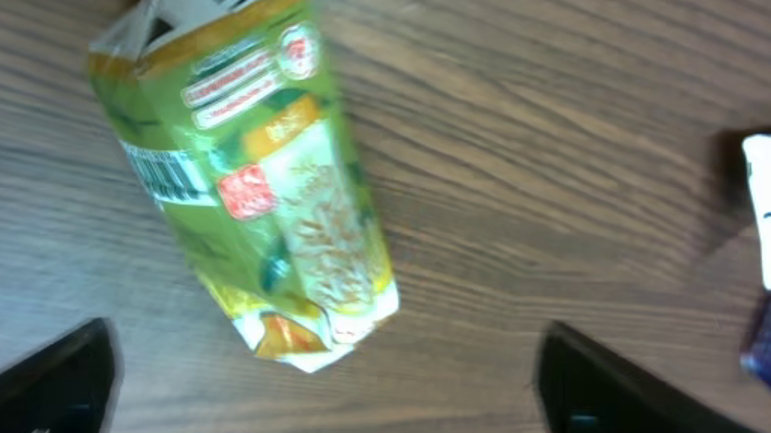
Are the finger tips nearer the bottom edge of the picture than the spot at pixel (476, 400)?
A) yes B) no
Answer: B
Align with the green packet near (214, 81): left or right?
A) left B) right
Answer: A
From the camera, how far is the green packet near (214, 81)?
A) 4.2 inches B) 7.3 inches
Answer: A
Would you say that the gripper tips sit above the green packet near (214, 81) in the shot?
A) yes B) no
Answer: B
